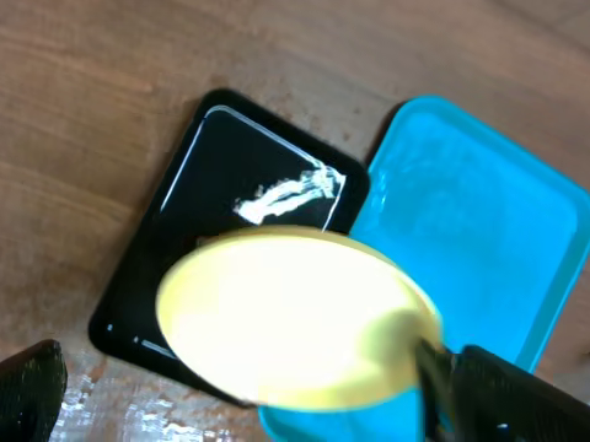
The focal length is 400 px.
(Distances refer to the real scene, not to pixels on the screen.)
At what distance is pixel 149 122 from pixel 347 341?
277mm

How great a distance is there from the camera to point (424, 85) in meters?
0.466

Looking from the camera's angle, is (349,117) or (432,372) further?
(349,117)

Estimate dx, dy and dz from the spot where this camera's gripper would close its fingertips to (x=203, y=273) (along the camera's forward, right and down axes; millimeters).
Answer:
(148, -48, -2)

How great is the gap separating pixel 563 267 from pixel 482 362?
52.6 centimetres

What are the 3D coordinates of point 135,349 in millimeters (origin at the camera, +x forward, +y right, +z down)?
(388, -160, 129)

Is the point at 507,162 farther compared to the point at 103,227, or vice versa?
the point at 507,162

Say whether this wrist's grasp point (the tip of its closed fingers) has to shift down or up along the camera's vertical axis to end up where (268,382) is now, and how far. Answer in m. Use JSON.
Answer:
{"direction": "down", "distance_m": 0.086}

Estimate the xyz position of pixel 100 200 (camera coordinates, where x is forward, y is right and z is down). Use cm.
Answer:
(37.5, -19.1, -2.0)

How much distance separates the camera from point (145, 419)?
396mm

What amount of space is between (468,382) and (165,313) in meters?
0.213

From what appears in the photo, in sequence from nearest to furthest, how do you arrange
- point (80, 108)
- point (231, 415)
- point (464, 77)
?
point (80, 108), point (231, 415), point (464, 77)

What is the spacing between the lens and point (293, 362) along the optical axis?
11.29 inches

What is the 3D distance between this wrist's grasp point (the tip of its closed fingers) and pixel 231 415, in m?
0.375

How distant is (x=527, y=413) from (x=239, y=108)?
1.220 ft

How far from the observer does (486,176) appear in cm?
49.1

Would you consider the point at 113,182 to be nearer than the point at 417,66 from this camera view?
Yes

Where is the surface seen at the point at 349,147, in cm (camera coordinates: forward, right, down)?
(44.5, 5.9, -8.0)

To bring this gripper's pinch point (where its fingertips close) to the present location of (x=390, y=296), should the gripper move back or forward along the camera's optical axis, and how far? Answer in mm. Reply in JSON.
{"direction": "forward", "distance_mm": 156}

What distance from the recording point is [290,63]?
1.385 feet

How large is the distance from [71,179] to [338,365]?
0.295 meters

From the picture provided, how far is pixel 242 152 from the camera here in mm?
408

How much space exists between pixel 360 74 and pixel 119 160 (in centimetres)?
27.1

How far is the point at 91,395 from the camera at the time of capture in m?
0.380

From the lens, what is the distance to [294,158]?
0.423 metres

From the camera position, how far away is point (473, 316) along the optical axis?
495mm

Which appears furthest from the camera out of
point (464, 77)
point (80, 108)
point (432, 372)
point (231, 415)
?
point (464, 77)
